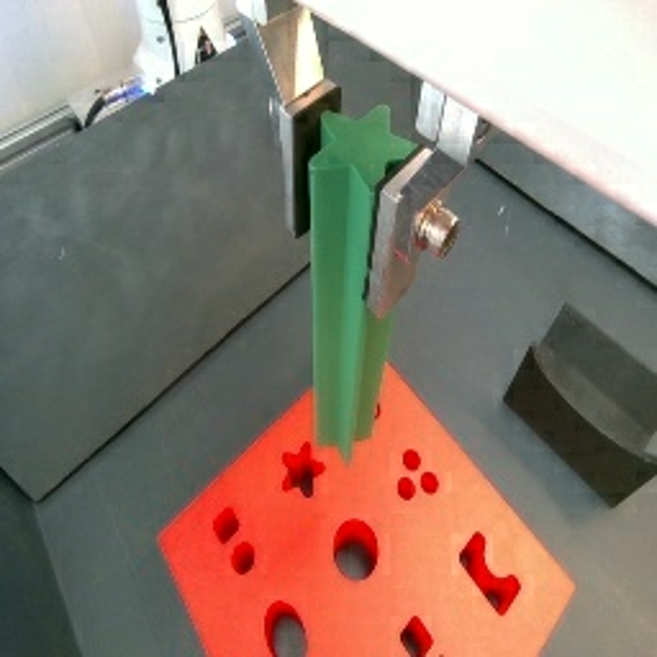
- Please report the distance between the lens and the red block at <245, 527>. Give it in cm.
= 32.4
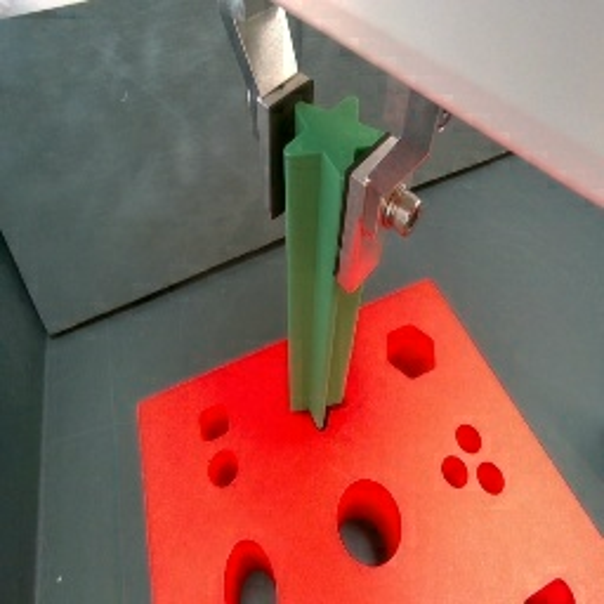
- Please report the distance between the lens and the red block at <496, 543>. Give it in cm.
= 19.6
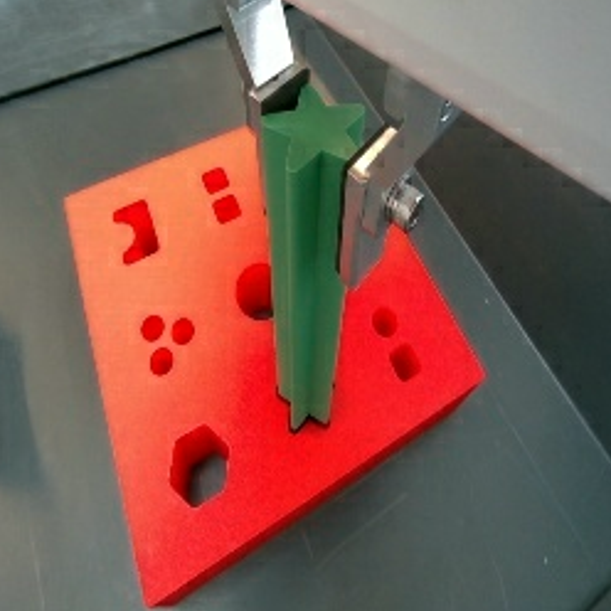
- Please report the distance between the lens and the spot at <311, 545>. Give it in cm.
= 25.8
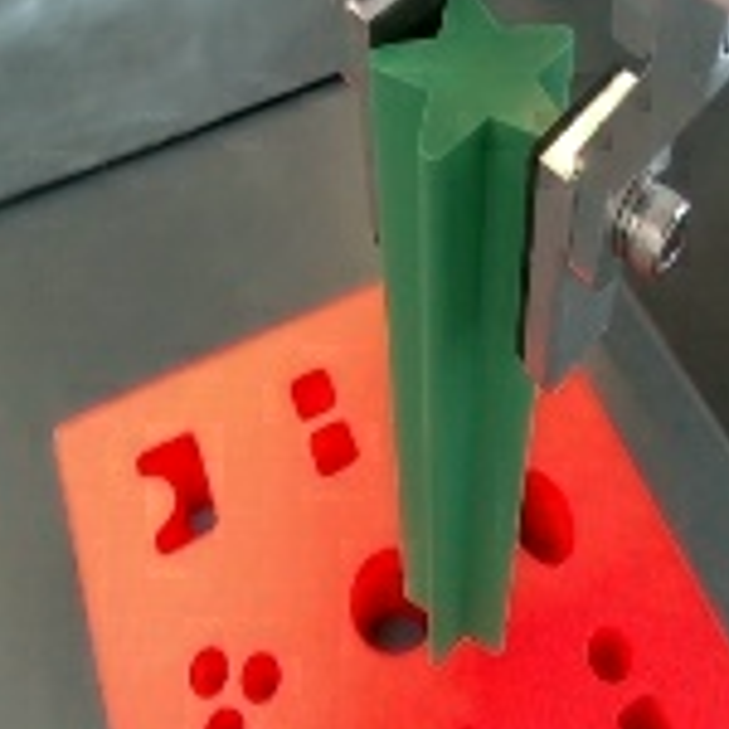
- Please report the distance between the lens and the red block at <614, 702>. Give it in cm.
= 28.2
